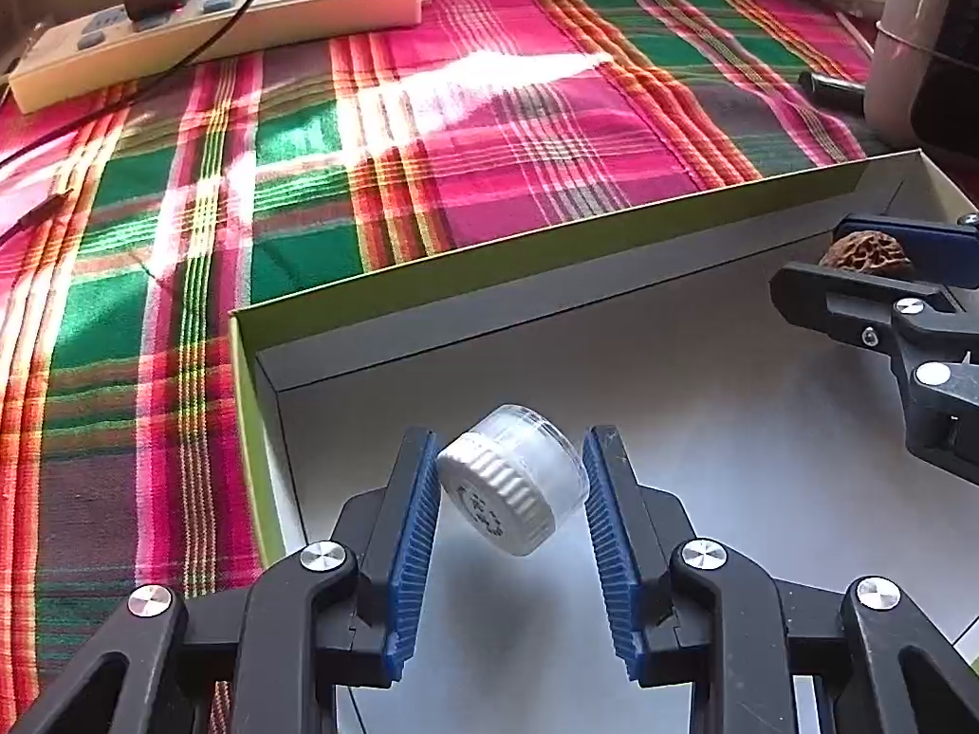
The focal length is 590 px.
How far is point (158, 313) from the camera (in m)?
0.16
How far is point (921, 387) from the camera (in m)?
0.09
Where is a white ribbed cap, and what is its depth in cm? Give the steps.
Location: (516, 479)
Edge pixels: (471, 429), (558, 524)
Size in pixels = √((558 − 471)² + (524 − 429)²) = 129 px
Physical size ≈ 2.4 cm
Depth = focal length × physical size ÷ size in pixels = 590 × 2.4 ÷ 129 = 11.0 cm
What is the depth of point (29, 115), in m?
0.24
